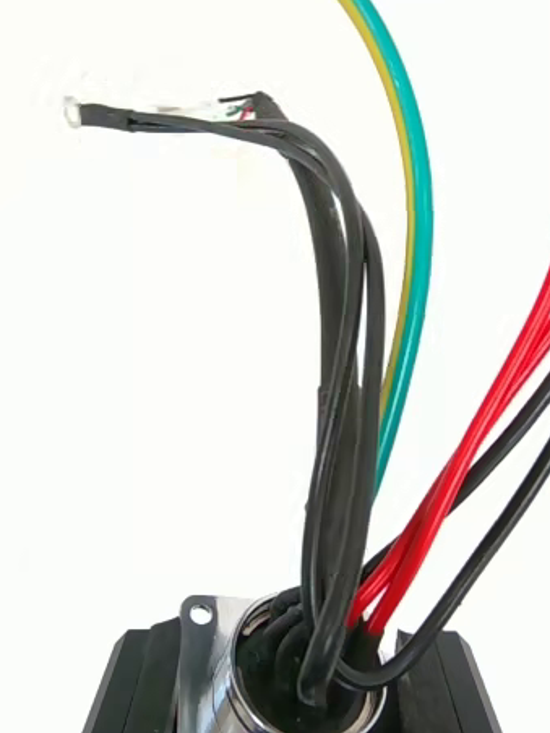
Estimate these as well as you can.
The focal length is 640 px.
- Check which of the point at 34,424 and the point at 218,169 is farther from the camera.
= point at 34,424
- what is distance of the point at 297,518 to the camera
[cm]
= 22.8
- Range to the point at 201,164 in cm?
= 18.0
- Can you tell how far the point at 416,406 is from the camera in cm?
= 19.5
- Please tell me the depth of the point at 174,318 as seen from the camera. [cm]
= 20.7
